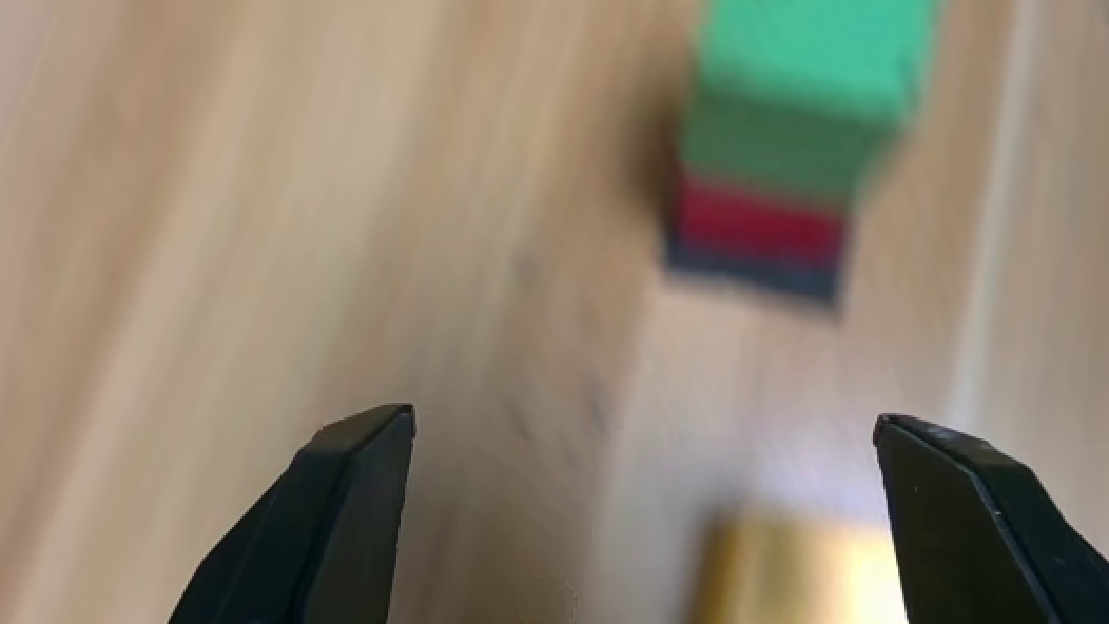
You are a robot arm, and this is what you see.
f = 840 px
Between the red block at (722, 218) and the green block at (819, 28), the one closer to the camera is the green block.
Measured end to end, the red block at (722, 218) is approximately 4.5 centimetres.
